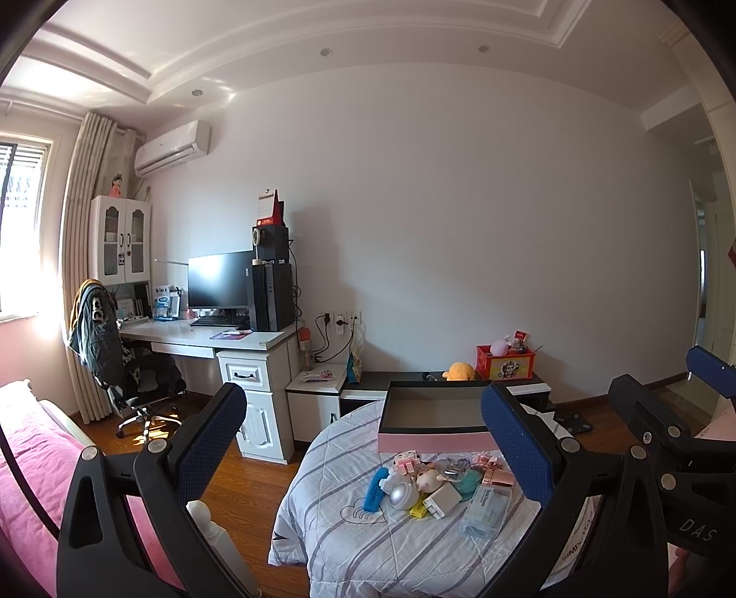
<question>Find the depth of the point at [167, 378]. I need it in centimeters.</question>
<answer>149.5 cm</answer>
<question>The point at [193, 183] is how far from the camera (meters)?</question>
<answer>1.826 m</answer>
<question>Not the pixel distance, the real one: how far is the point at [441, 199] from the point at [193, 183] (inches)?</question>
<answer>73.5 in</answer>
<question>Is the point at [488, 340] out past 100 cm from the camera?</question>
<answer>yep</answer>
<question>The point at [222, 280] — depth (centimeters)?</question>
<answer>167.6 cm</answer>
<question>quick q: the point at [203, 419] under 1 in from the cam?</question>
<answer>nope</answer>
